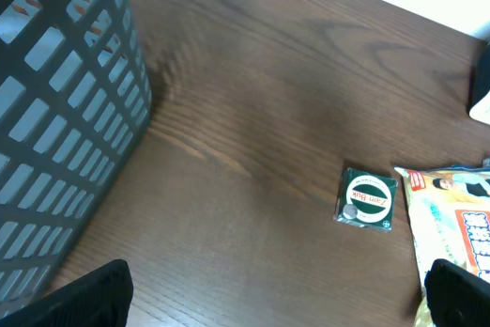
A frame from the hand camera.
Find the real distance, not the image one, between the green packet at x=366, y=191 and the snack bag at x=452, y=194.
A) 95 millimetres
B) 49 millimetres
A
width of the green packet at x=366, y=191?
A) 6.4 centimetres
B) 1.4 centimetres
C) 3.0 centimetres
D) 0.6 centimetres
A
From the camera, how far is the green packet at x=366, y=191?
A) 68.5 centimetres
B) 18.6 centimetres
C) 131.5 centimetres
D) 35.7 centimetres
D
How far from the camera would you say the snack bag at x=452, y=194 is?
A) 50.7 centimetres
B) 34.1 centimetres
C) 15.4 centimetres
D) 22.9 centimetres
B
